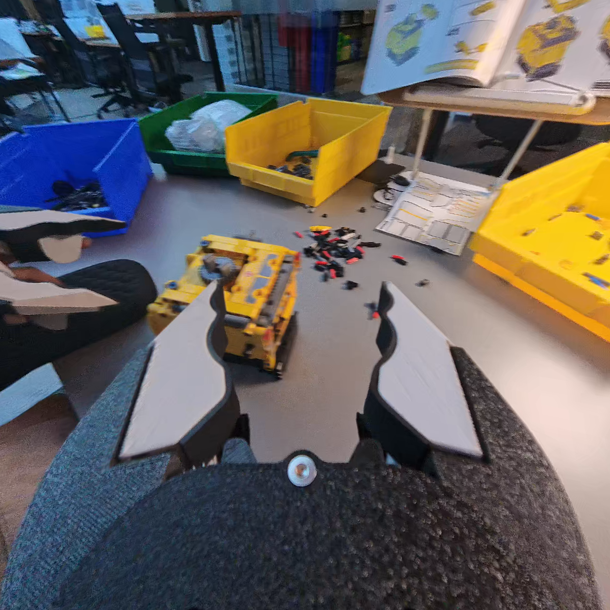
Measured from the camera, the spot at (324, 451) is 21.1 cm away.
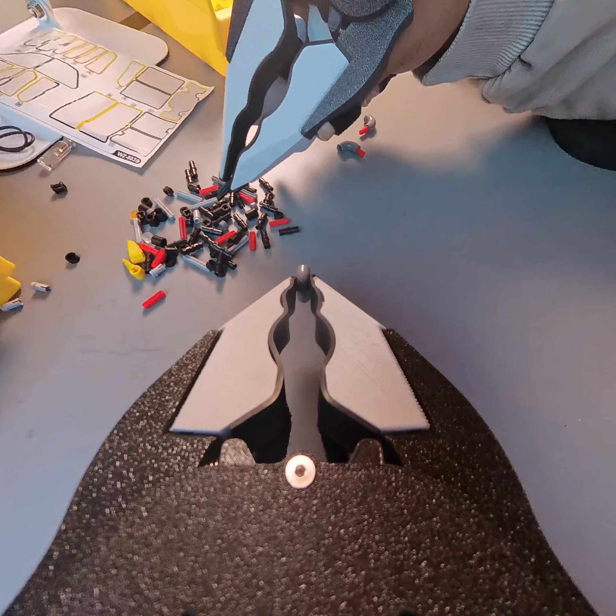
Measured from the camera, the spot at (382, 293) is 19.3 cm away.
